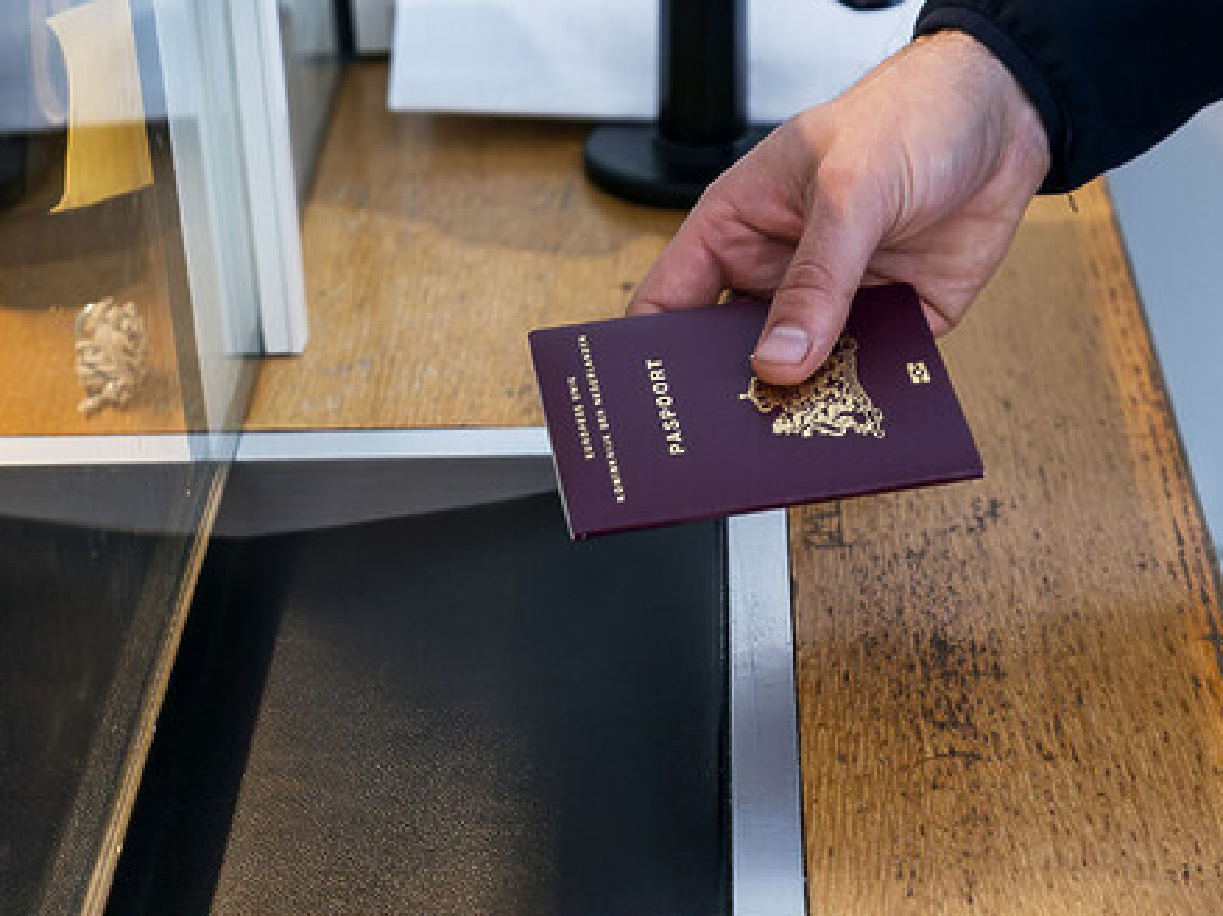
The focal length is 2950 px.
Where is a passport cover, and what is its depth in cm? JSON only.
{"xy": [732, 423], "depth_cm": 86.1}
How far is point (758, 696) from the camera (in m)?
0.88
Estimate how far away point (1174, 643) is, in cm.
90.3
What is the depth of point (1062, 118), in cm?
96.1
